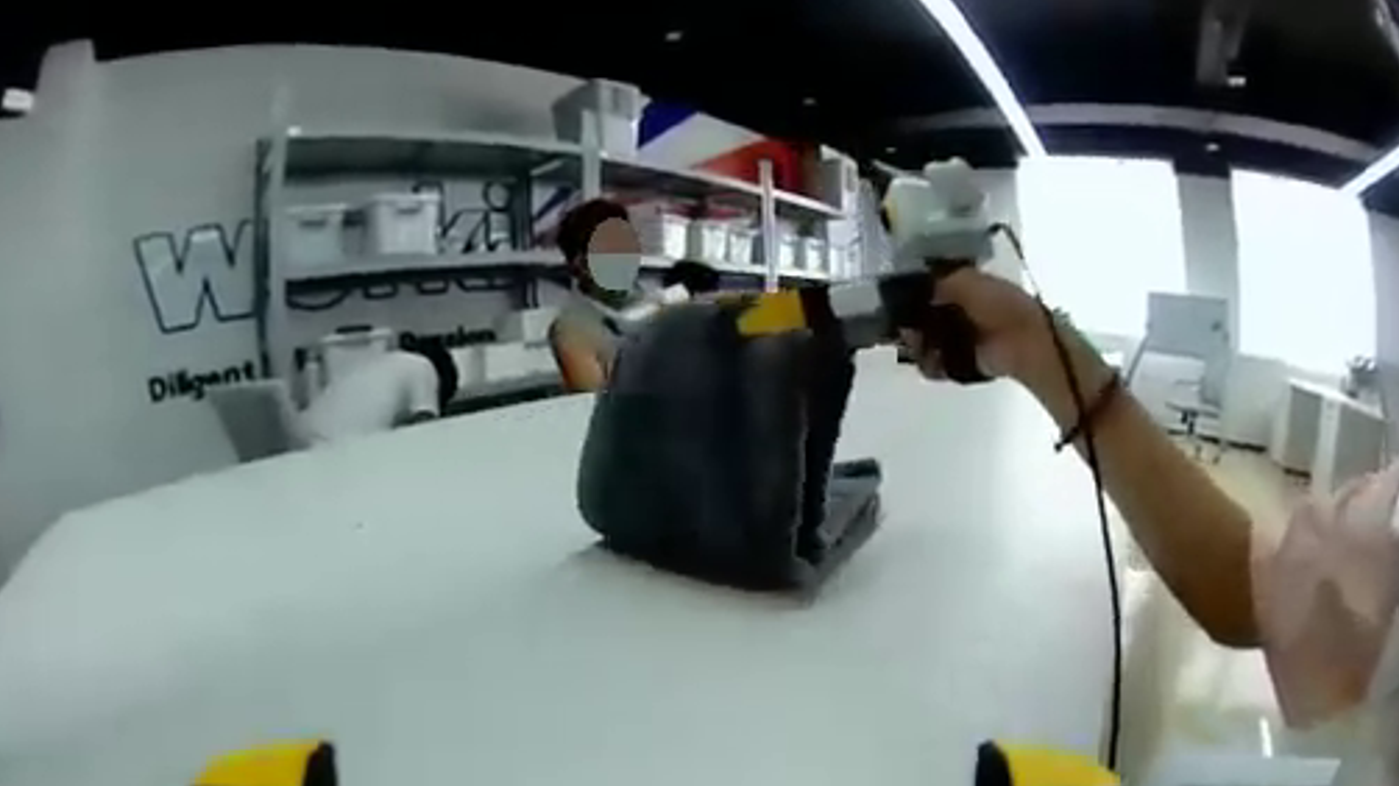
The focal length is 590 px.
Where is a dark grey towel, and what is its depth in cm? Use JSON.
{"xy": [712, 480], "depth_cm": 38.0}
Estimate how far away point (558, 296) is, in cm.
326.3
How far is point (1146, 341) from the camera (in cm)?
386.6
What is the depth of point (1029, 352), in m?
0.306
